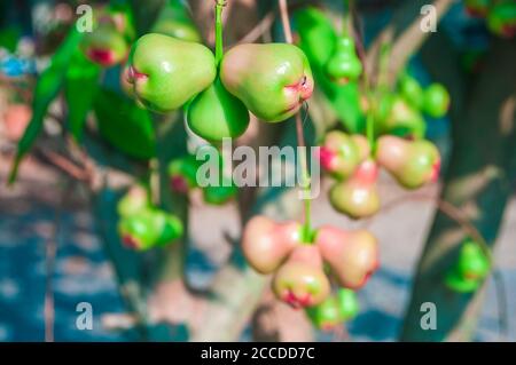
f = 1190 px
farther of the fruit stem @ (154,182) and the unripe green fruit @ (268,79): The fruit stem
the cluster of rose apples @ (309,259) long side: 93 mm
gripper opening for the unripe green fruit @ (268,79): 44 mm
